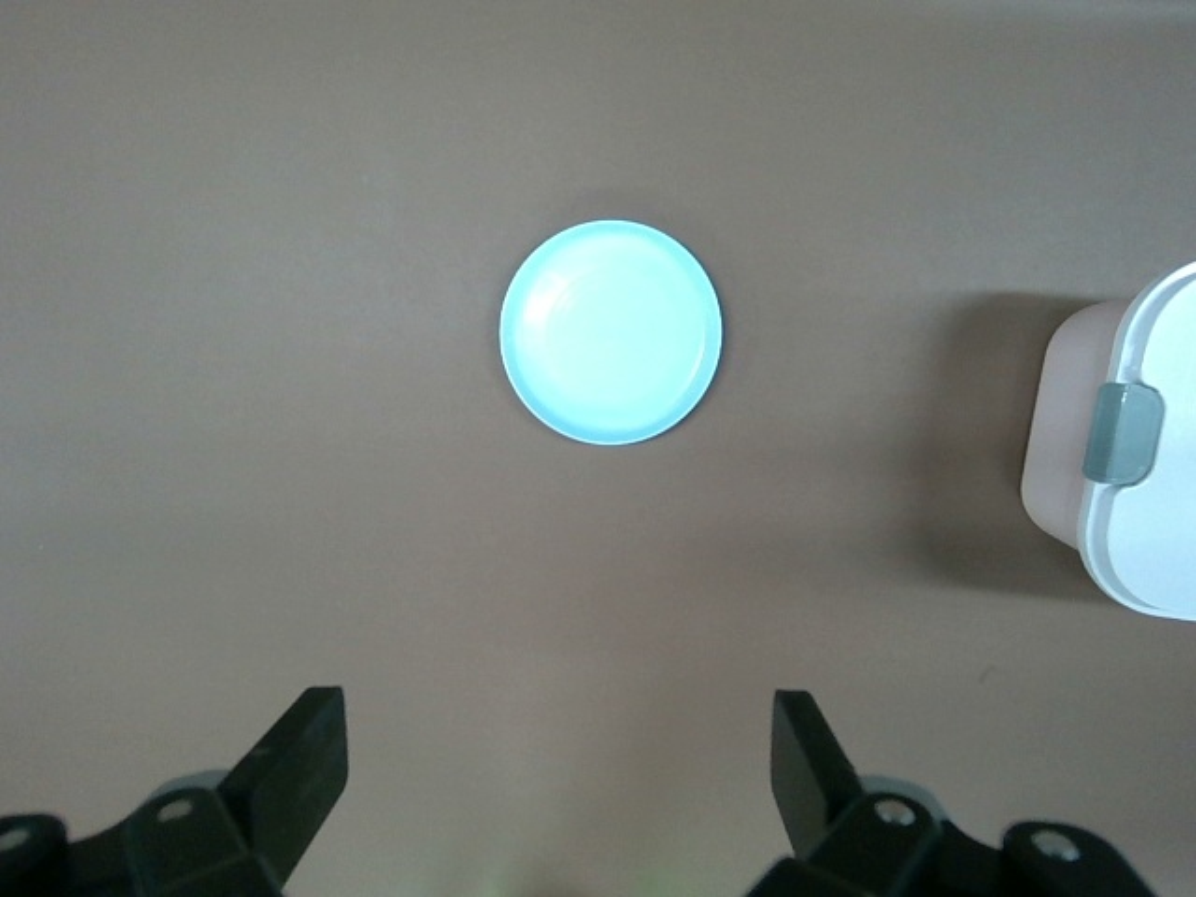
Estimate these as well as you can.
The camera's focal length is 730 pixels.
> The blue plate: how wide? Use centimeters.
From the image, the width of the blue plate is estimated at 18.4 cm.
